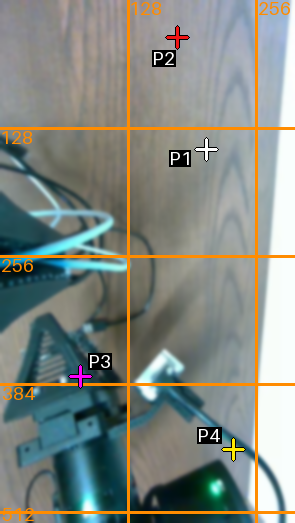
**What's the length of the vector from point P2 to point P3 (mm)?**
411 millimeters

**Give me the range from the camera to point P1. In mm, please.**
400 millimeters

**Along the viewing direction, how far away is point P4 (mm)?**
644 millimeters

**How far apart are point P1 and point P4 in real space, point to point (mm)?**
685 millimeters

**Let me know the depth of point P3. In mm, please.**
189 millimeters

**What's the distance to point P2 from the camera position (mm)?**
339 millimeters

